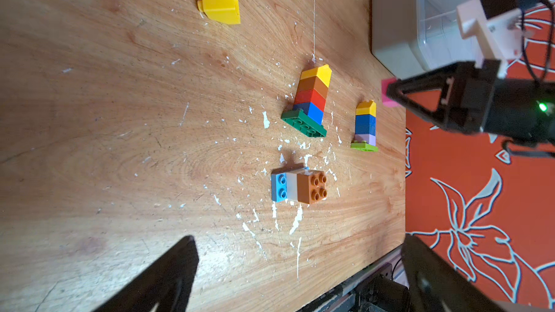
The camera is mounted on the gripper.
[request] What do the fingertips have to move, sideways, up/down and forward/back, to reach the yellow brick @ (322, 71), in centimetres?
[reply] Right by 3.6 cm; up by 2.3 cm; forward by 23.7 cm.
